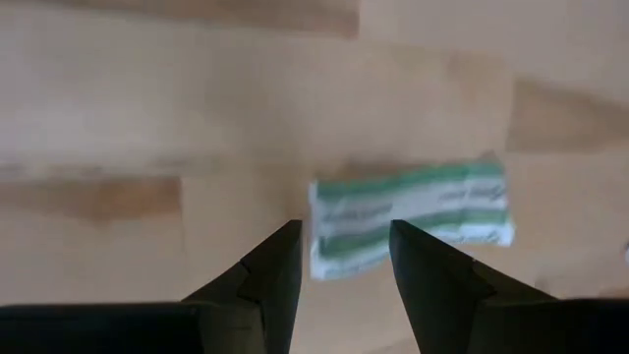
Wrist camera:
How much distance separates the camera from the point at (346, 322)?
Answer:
13cm
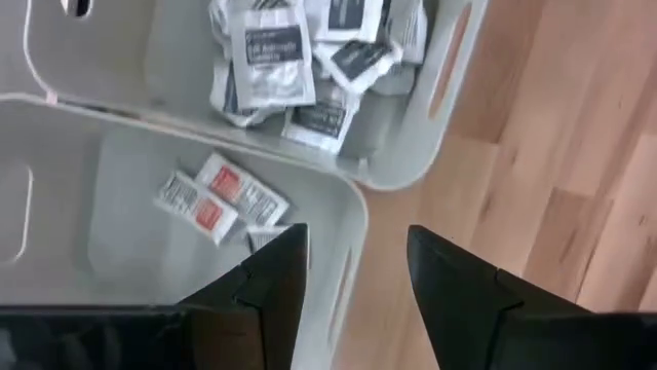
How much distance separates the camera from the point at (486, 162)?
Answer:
23cm
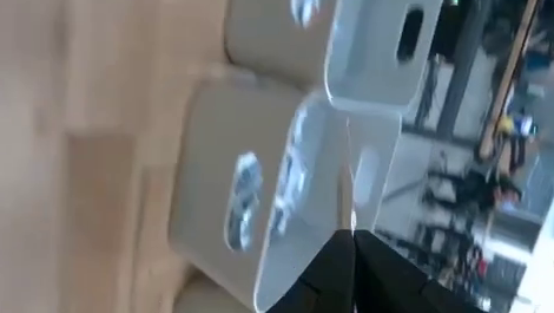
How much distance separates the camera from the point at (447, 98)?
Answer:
293cm
